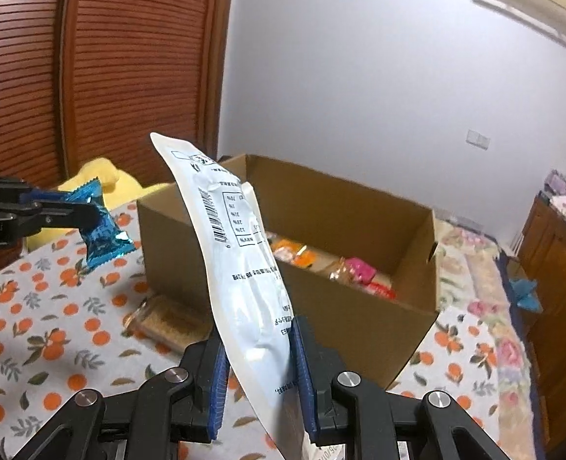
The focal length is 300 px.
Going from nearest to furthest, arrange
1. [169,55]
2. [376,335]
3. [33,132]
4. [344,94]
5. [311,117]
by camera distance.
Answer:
[376,335] < [33,132] < [169,55] < [344,94] < [311,117]

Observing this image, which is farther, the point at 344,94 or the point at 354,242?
the point at 344,94

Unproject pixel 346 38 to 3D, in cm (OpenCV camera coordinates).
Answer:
(45.1, -130.1, 172.5)

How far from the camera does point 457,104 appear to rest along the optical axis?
5.357ft

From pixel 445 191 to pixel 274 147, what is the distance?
133.0 cm

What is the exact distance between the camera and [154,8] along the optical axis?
2.607ft

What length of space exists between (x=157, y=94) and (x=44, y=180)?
535 millimetres

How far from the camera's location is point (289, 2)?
5.653 feet

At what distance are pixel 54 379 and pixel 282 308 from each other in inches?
10.54

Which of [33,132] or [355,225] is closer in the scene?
[355,225]

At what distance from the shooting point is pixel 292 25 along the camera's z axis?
5.919ft

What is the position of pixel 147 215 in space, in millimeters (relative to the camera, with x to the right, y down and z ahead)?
(-139, -16, 288)

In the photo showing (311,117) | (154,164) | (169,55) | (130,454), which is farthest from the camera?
(311,117)

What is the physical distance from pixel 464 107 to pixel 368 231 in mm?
1797

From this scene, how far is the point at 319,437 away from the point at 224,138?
8.351ft

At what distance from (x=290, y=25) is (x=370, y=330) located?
2.211 meters

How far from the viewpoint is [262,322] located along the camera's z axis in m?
0.106

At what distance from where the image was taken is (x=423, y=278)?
0.284 meters

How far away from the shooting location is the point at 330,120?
203.7 cm

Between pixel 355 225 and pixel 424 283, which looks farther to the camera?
pixel 355 225

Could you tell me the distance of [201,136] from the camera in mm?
1346

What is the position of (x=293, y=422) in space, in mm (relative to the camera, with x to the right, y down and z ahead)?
(5, 71, 95)

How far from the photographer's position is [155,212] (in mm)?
278
